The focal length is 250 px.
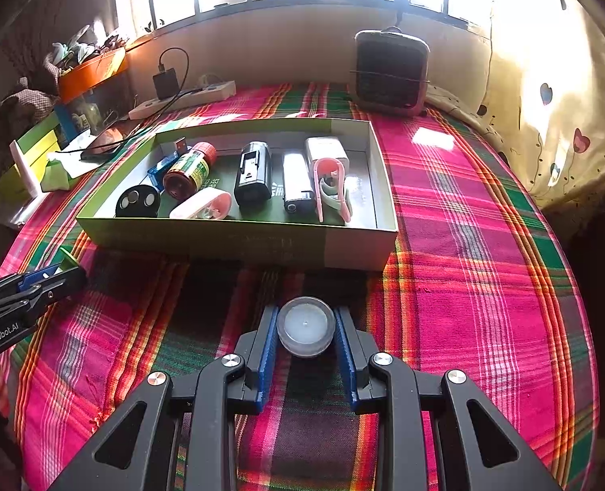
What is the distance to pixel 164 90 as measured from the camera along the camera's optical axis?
0.401 meters

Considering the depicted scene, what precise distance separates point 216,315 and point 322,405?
7.6cm

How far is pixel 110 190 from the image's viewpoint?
18.0cm

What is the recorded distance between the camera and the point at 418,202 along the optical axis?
0.614ft

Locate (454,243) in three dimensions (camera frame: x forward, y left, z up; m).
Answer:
(0.157, -0.112, 0.002)

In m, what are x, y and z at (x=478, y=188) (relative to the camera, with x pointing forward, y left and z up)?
(0.204, -0.182, 0.060)

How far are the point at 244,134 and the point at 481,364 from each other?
0.275 metres

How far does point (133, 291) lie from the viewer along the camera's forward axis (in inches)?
5.55

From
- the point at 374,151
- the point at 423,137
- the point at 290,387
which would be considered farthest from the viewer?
the point at 423,137

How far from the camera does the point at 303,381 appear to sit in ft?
0.350

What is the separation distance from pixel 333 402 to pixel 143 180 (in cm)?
27.4

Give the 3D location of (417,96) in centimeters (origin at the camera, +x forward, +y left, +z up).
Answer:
(28.3, -16.7, 21.8)

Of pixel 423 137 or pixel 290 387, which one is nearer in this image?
pixel 290 387

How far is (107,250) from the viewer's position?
16.5 cm

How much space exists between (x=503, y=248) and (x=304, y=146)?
207 millimetres

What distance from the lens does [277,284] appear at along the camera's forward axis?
143 millimetres

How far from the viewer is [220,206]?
0.563 feet

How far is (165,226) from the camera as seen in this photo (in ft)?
0.440

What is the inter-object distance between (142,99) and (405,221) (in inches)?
30.07

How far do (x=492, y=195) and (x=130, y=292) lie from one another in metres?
0.332

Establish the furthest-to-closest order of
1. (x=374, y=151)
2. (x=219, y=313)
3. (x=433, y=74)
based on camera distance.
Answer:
(x=433, y=74) → (x=374, y=151) → (x=219, y=313)

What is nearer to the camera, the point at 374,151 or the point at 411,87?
the point at 374,151
